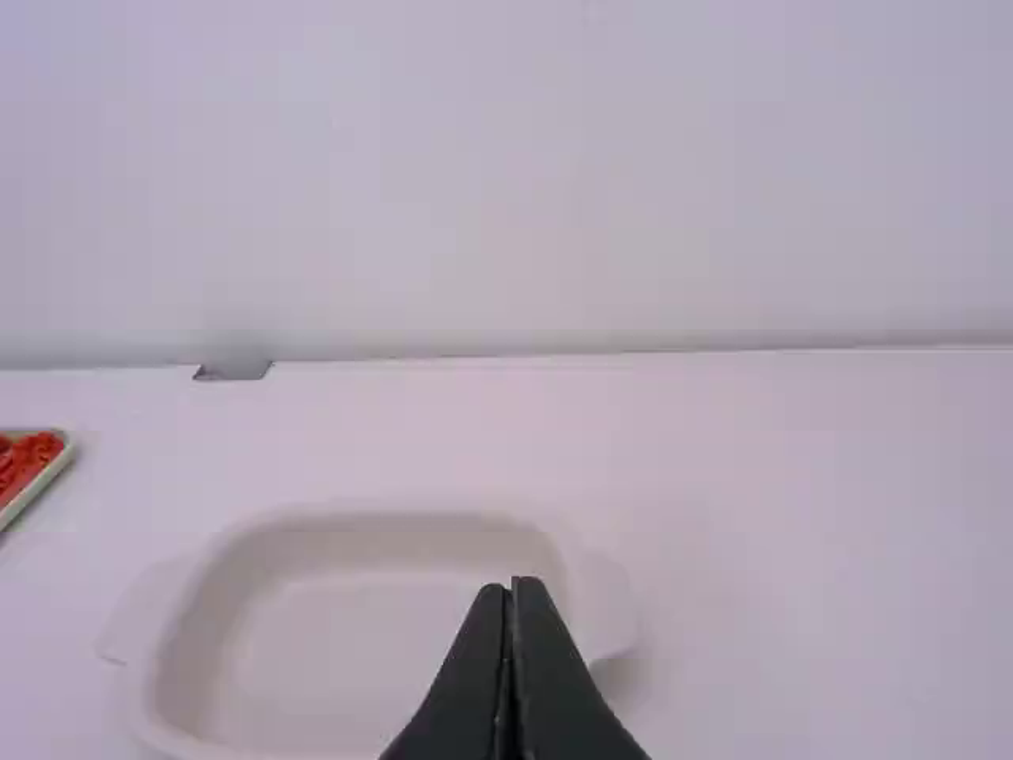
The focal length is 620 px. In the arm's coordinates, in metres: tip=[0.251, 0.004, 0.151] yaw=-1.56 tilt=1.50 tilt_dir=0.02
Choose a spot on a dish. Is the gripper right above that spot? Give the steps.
Dish: pixel (144, 626)
Where the gripper would land: below the picture
Gap right in the picture ≈ -0.167 m
Gap up in the picture ≈ 0.118 m
Picture right, in the arm's axes = (cos(yaw), sin(yaw)) = (cos(-1.56), sin(-1.56)) = (0.011, -1.000)
Picture up, in the arm's axes = (-sin(yaw), cos(yaw)) = (1.000, 0.011)
Move = gap right × picture right + gap up × picture up = -0.167 × (0.011, -1.000) + 0.118 × (1.000, 0.011) = (0.116, 0.168) m
New position = tip + move = (0.251, 0.004) + (0.116, 0.168) = (0.367, 0.172) m
Distance to move = √(0.116² + 0.168²) = 0.204 m
Lined up (within 0.02 m)? 0.204 ≥ 0.02, so no
